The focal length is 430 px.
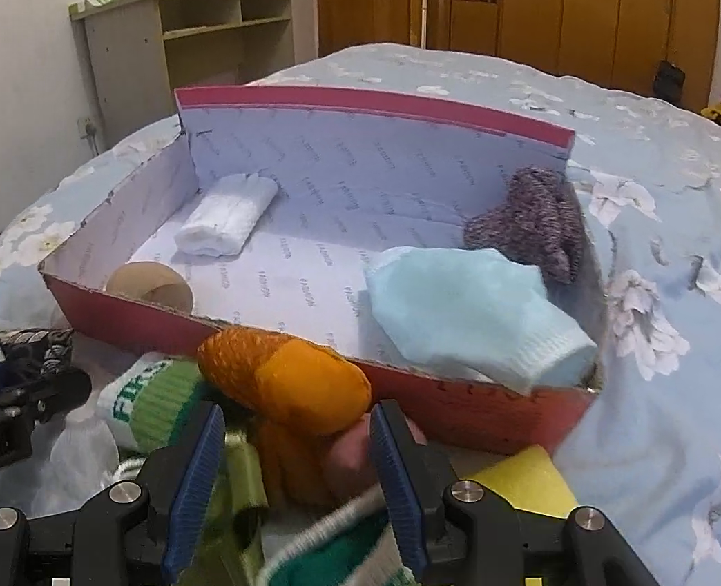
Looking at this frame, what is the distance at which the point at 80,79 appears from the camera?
117.3 cm

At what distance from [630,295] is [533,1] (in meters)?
2.84

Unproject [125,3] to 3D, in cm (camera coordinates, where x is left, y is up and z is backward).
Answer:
(71.9, 96.0, -98.9)

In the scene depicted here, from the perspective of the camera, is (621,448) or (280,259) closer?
(621,448)

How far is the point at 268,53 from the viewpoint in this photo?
200.2 cm

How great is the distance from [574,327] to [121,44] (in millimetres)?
1565

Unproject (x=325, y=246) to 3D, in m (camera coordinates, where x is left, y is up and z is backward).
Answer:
(0.022, 0.030, -0.269)

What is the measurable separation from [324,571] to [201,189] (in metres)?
0.30

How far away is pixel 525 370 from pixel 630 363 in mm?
122

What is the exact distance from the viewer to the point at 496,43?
2.42m

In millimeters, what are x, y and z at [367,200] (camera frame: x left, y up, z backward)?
(-5, 66, -300)

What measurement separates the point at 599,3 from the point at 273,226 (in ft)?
9.70

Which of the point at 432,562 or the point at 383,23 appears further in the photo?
the point at 383,23

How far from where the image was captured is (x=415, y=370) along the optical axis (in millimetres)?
145

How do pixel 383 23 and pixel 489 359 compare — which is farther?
pixel 383 23

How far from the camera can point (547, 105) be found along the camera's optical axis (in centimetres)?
67.0

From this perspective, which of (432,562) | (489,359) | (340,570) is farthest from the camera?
(489,359)

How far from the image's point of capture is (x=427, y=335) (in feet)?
0.53

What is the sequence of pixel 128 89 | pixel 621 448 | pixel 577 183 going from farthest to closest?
pixel 128 89 > pixel 577 183 > pixel 621 448

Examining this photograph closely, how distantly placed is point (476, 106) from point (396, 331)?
0.14m

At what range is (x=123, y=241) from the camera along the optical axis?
0.25m

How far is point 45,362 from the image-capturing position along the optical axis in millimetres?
164

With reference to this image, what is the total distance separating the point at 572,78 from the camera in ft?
3.81
